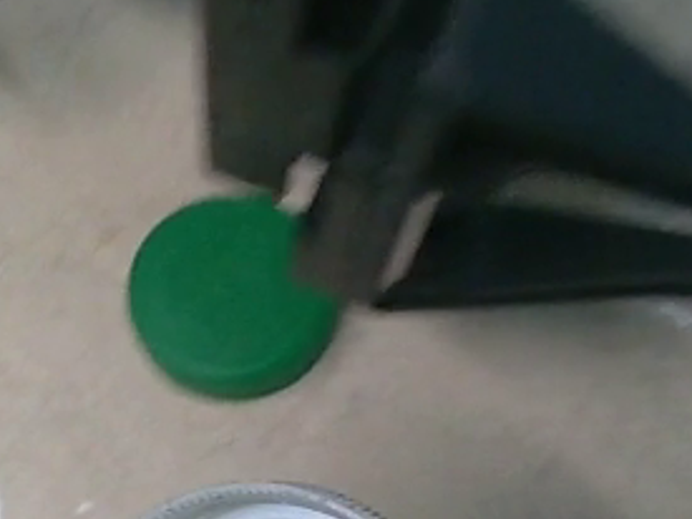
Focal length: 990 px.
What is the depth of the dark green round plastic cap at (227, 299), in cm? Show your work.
True size: about 4.0 cm
Edges: (184, 210), (272, 391)
Apparent size = sqrt((272 - 184)^2 + (391 - 210)^2) = 201 px
Distance from the camera = focal length * true size / apparent size = 990 * 4.0 / 201 = 19.7 cm
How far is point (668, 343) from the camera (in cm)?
19.9
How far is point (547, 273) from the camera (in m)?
0.15
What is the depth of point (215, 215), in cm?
19.4
